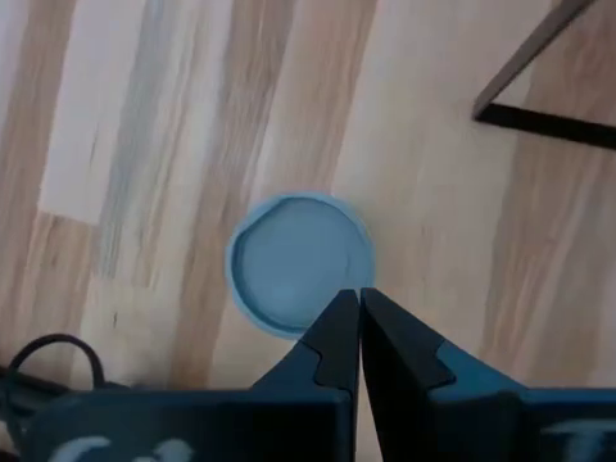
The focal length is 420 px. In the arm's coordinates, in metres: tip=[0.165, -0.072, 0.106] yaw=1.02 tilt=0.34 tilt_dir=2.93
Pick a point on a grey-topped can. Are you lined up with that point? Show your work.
Grey-topped can: pixel (297, 261)
Going straight down, the gripper lands at: (362, 270)
Error right in the image ≈ -0.030 m
Error up in the image ≈ 0.004 m
Image right, in the arm's axes = (cos(yaw), sin(yaw)) = (cos(1.02), sin(1.02)) = (0.523, 0.852)
Image up, in the arm's axes = (-sin(yaw), cos(yaw)) = (-0.852, 0.523)
Move = error right × image right + error up × image up = -0.030 × (0.523, 0.852) + 0.004 × (-0.852, 0.523) = (-0.019, -0.023) m
Target = tip + move = (0.165, -0.072) + (-0.019, -0.023) = (0.146, -0.095) m
Length of the move = √((-0.019)² + (-0.023)²) = 0.030 m
Lined up (within 0.02 m)? 0.030 ≥ 0.02, so no
